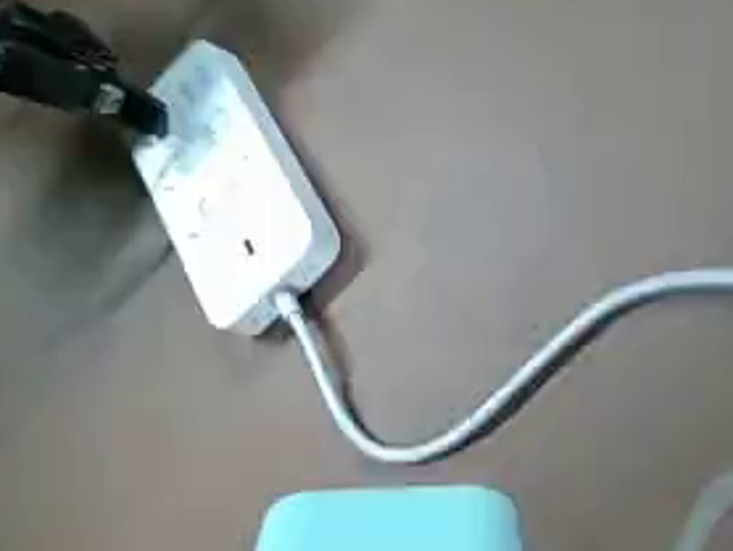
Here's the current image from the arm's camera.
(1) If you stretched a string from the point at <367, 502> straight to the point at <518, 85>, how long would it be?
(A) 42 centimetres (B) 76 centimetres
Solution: A
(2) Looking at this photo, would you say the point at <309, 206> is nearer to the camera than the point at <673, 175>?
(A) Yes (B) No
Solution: B
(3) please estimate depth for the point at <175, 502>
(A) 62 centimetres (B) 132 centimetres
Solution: A
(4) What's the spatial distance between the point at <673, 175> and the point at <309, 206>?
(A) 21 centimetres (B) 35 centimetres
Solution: A
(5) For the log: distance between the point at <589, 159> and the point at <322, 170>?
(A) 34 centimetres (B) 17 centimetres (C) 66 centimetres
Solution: B
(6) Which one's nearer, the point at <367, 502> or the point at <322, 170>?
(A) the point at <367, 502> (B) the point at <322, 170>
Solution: A
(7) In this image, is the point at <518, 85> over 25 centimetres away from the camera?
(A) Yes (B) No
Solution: A
